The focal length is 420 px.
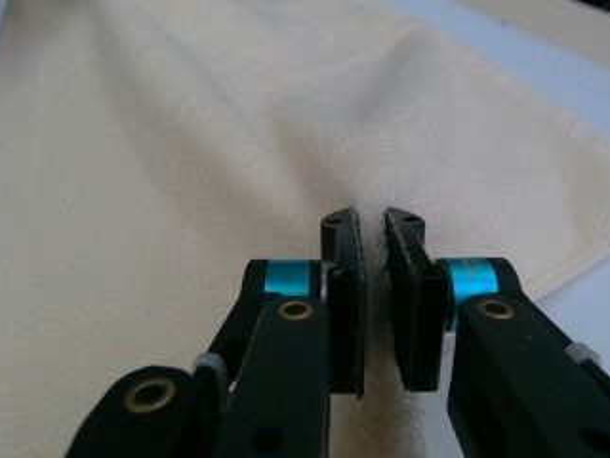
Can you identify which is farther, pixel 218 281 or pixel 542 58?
pixel 542 58

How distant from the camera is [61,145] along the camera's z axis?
243 millimetres

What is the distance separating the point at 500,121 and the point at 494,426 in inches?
7.31

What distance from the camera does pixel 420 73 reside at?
8.39 inches

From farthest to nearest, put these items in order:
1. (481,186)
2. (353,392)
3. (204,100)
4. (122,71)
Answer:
1. (122,71)
2. (204,100)
3. (481,186)
4. (353,392)

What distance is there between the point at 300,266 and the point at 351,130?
3.96 inches

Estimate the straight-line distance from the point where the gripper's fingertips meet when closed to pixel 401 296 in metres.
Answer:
0.03

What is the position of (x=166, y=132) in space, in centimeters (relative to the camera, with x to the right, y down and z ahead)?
(-7.3, -5.1, 22.3)

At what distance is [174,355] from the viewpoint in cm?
15.4

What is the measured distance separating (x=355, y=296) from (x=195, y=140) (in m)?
0.16

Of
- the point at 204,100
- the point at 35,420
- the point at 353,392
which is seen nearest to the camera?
the point at 353,392

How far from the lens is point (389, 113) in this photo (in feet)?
0.60

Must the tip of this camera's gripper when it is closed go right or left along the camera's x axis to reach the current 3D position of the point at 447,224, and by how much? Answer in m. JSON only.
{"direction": "right", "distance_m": 0.043}

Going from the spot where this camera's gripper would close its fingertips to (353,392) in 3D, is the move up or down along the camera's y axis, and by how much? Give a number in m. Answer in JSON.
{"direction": "down", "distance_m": 0.025}

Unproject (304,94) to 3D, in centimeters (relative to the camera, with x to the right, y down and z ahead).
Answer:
(0.0, -7.2, 22.1)

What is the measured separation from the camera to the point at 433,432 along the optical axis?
99mm

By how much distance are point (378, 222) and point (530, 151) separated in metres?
0.11

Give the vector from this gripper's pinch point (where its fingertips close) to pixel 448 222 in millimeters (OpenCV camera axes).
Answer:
(44, -9, 55)

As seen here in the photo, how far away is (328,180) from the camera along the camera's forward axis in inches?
6.33

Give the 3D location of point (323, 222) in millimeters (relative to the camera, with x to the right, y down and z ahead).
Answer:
(4, -2, 99)

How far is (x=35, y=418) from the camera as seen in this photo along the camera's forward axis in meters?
0.15

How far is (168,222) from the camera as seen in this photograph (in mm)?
197

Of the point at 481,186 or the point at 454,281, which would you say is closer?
the point at 454,281

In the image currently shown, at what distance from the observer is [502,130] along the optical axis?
0.665ft

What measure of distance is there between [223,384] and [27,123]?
0.27m

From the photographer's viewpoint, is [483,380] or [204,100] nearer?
[483,380]

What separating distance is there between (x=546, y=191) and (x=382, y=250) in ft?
0.34
